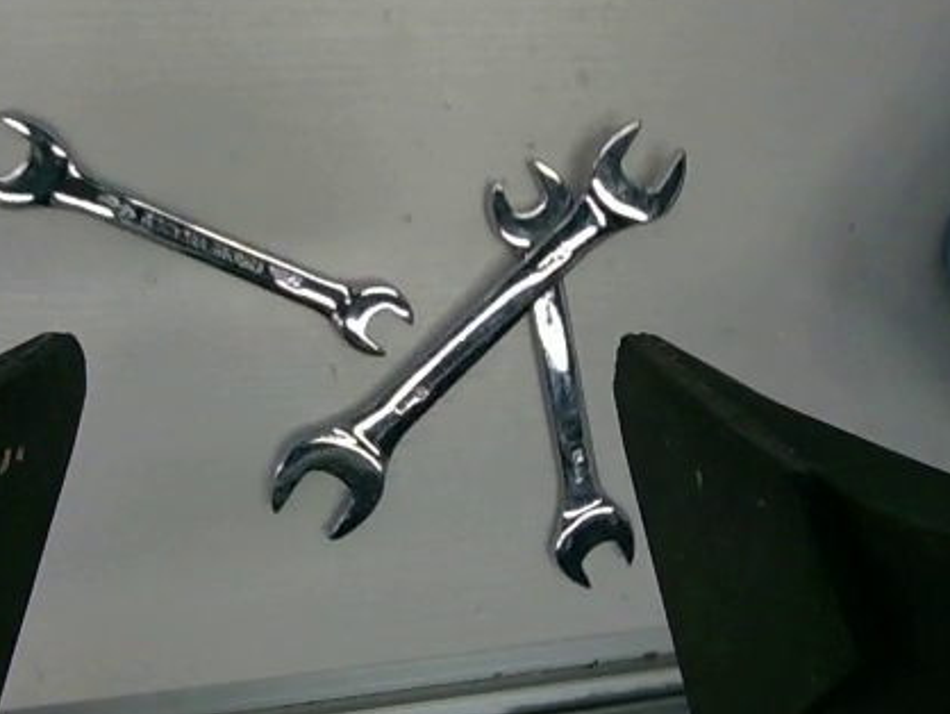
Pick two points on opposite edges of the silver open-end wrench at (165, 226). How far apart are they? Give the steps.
Real size ≈ 12.0 cm
Edges: (21, 164), (372, 315)
Apparent size = √((372 - 21)² + (315 - 164)²) = 382 px
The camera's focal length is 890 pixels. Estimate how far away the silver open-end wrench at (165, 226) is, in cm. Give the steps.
Depth = focal length · real size / apparent size = 890 · 12.0 / 382 = 28.0 cm
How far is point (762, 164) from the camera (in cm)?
32.0
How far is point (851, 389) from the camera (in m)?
0.341
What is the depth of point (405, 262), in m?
0.299
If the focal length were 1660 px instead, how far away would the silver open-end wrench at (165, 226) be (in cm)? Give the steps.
Depth = focal length · real size / apparent size = 1660 · 12.0 / 382 = 52.1 cm
